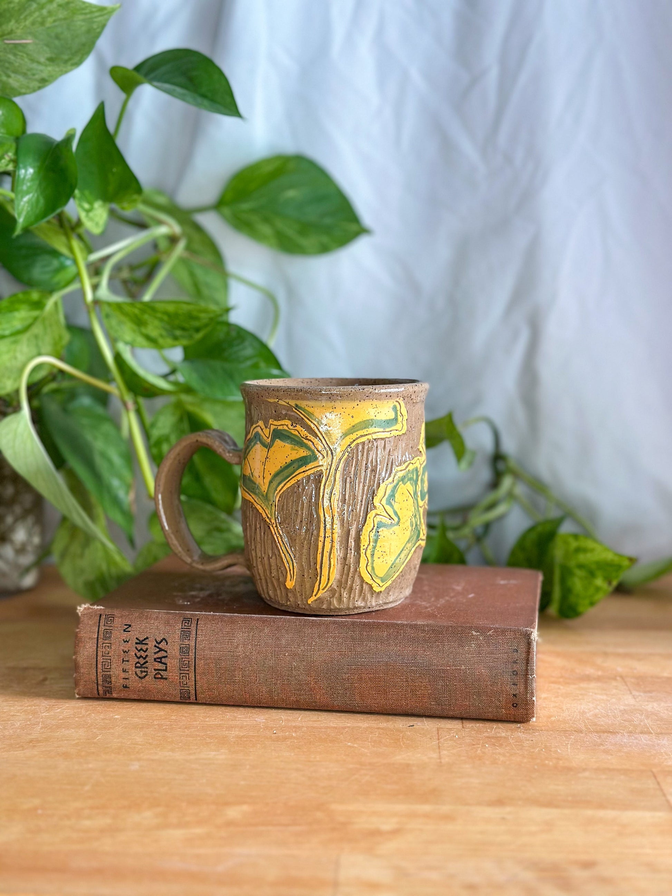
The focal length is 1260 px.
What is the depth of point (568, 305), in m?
0.780
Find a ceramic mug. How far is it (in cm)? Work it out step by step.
Location: (317, 492)
Opposite edges: (164, 532), (425, 468)
Size in the image = √((425 - 164)² + (532 - 468)²) = 269 px
Real size ≈ 12.4 cm
Distance = focal length · real size / size in the image = 1260 · 12.4 / 269 = 58.1 cm
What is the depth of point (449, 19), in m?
0.770
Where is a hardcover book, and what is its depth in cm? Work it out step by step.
Location: (318, 653)
Opposite edges: (78, 642), (533, 649)
Size in the image = √((533 - 78)² + (649 - 642)²) = 455 px
Real size ≈ 21.0 cm
Distance = focal length · real size / size in the image = 1260 · 21.0 / 455 = 58.2 cm
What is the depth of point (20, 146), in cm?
63.1
